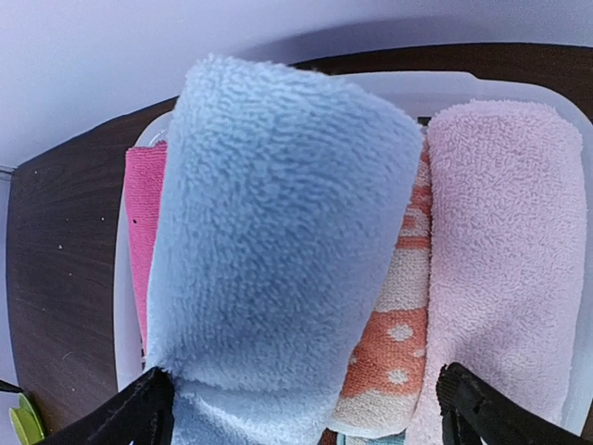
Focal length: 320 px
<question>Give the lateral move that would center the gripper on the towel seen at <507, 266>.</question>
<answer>Probably 6.6 cm right.</answer>
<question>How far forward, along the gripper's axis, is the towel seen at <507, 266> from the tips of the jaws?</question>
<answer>Around 1.2 cm forward.</answer>
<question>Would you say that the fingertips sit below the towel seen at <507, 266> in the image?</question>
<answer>Yes.</answer>
